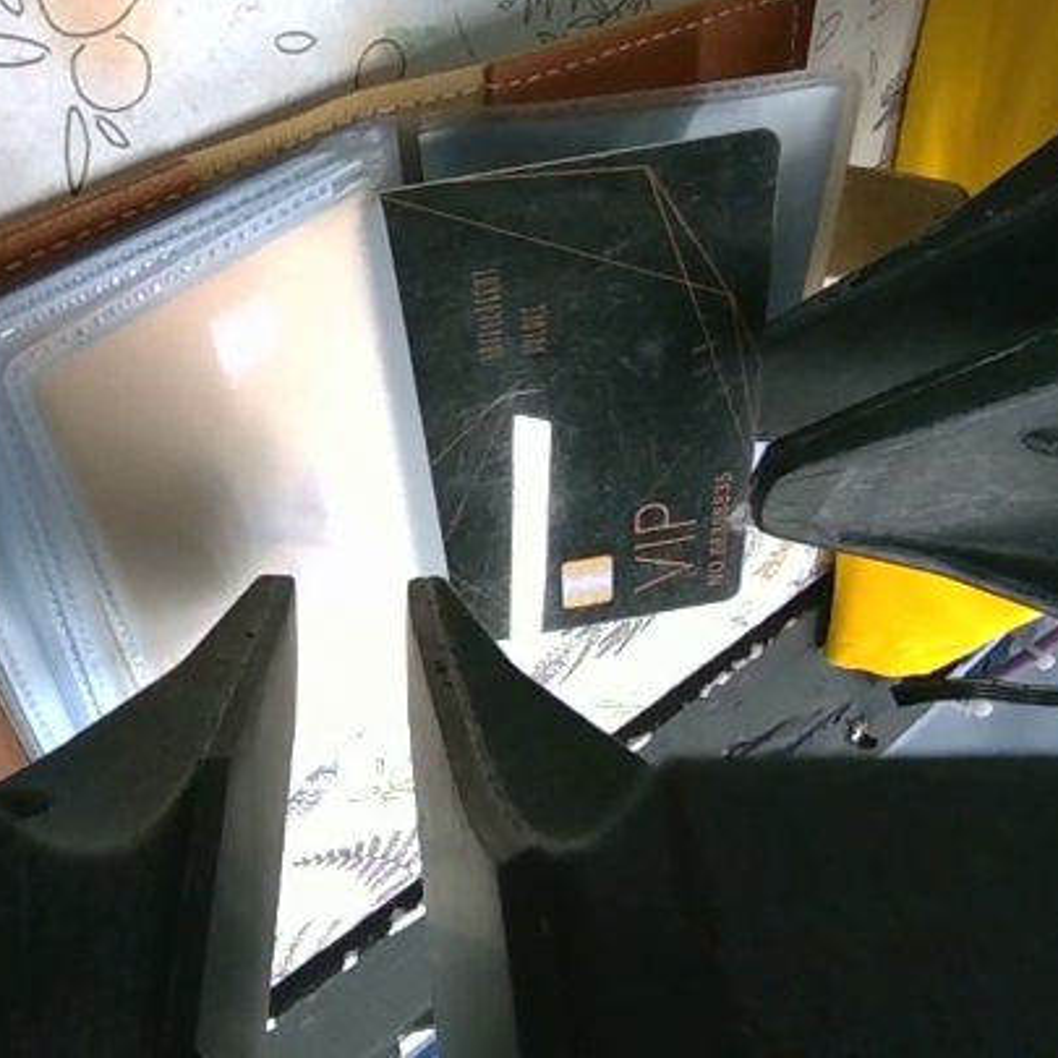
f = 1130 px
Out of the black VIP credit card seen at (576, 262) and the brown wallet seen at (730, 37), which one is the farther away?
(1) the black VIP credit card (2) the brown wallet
(2) the brown wallet
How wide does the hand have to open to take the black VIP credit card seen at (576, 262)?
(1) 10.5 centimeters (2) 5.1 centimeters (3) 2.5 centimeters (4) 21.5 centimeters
(2) 5.1 centimeters
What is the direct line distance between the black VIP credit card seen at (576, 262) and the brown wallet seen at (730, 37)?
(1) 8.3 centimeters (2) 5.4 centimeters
(2) 5.4 centimeters
